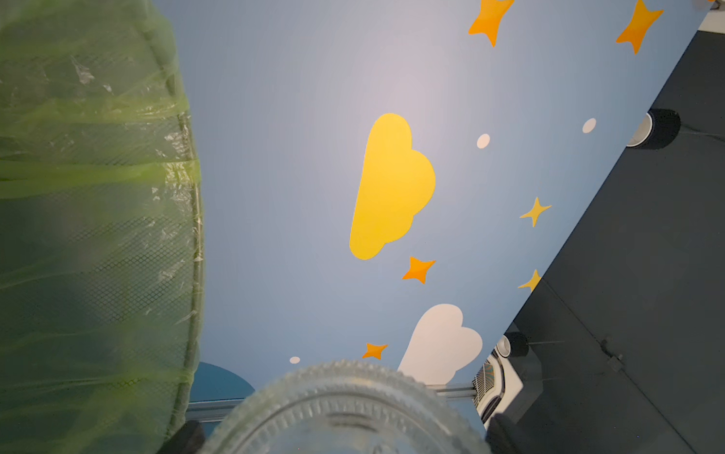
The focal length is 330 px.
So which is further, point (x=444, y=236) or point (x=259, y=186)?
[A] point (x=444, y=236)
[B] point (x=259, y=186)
A
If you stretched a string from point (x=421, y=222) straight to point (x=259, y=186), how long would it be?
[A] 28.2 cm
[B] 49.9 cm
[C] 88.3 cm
A
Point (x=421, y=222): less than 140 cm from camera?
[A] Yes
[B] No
A
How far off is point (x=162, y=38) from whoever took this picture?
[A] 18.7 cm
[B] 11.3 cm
A
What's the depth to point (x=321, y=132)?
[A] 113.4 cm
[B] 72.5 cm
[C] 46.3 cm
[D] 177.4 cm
C
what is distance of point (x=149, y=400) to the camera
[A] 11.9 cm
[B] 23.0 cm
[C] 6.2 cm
B
